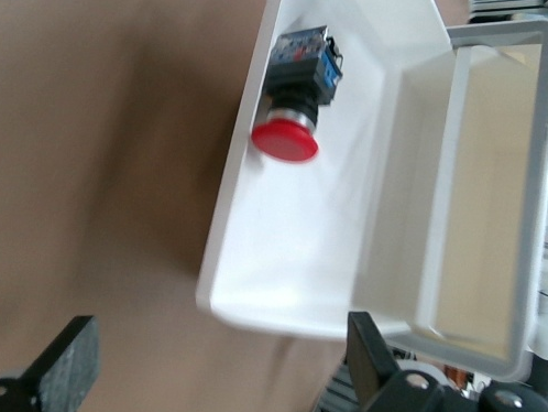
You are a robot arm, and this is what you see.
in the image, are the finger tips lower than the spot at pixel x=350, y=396 No.
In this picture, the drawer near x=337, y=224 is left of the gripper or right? Right.
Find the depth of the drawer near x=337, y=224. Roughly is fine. 36cm.
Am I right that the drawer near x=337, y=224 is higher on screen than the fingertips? Yes.
